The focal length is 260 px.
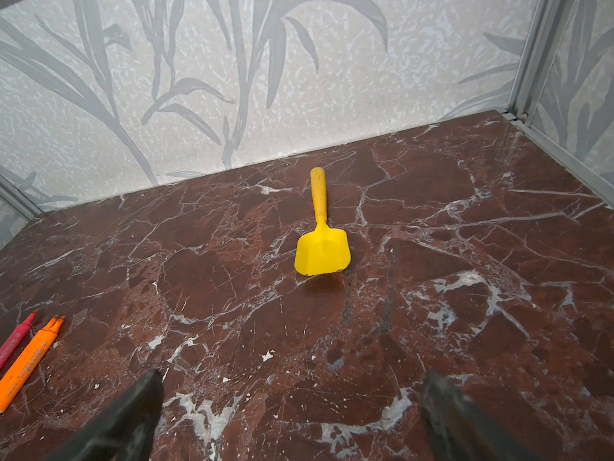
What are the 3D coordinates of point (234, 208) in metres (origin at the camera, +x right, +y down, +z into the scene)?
(-0.136, -0.038, 0.479)

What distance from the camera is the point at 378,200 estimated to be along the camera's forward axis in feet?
1.350

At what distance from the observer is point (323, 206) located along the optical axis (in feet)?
1.322

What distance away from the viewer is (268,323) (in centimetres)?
31.1

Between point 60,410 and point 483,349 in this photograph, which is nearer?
point 483,349

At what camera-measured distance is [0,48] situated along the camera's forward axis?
1.463ft

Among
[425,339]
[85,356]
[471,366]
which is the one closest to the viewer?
[471,366]

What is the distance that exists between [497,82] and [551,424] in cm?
52.9

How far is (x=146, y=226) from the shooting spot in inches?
19.70

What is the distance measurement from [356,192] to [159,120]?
1.465 feet

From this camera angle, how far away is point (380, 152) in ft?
1.625

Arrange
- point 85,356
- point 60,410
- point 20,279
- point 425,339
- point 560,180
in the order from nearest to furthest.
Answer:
1. point 425,339
2. point 60,410
3. point 85,356
4. point 560,180
5. point 20,279

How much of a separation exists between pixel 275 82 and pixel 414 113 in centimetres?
28.8

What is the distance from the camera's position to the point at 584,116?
42.9 centimetres

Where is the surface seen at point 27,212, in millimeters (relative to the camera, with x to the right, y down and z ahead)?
(-768, -47, 661)

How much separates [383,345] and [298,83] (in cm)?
45.6

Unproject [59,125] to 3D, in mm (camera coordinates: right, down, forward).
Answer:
(-551, -220, 542)

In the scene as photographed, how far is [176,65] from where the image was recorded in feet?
1.578

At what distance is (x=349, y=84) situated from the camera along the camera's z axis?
1.687 ft

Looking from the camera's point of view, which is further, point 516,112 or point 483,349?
point 516,112

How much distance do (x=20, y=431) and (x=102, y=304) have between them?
15.6 cm

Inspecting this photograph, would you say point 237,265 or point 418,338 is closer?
point 418,338

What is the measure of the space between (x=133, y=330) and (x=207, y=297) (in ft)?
0.359
